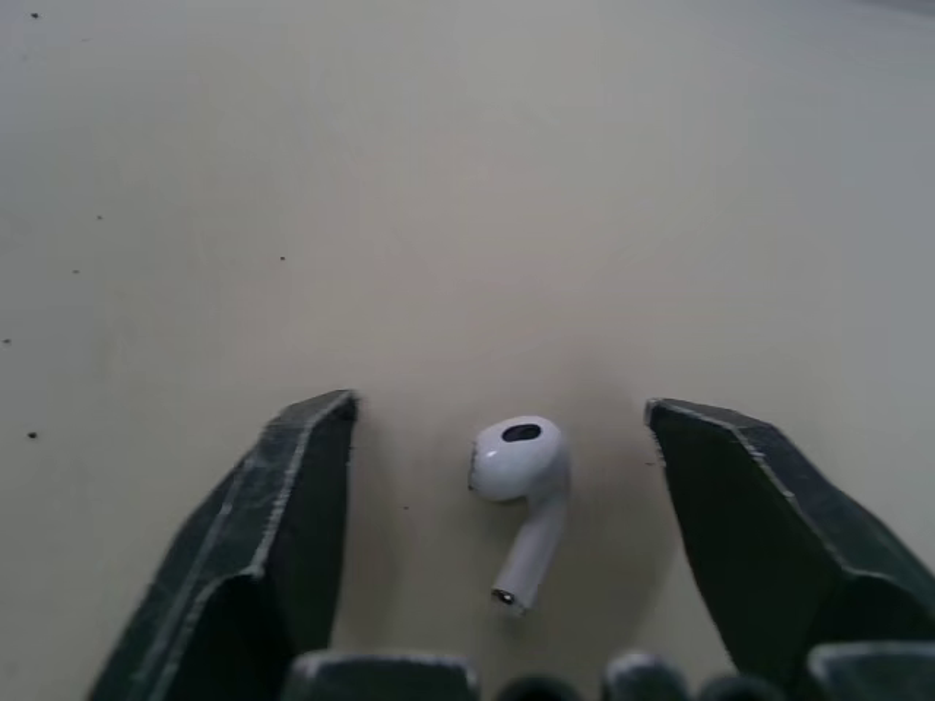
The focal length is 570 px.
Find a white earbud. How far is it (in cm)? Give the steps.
Location: (520, 459)
Endpoints: (519, 418), (519, 615)
Span in the image = 615 − 418 = 197 px
Real span ≈ 3.2 cm
Depth = focal length × real span / span in the image = 570 × 3.2 / 197 = 9.3 cm
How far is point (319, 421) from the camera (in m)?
0.079
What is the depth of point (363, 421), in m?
0.106
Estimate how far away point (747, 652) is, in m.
0.072
